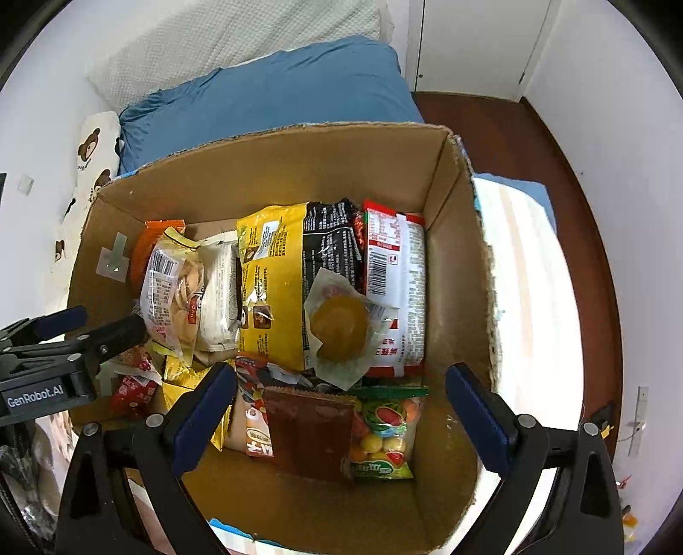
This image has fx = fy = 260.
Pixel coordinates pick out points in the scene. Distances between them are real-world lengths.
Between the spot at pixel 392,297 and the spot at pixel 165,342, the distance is 18.6cm.
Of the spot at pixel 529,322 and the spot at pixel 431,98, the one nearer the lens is the spot at pixel 529,322.
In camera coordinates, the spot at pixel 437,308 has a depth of 18.2cm.
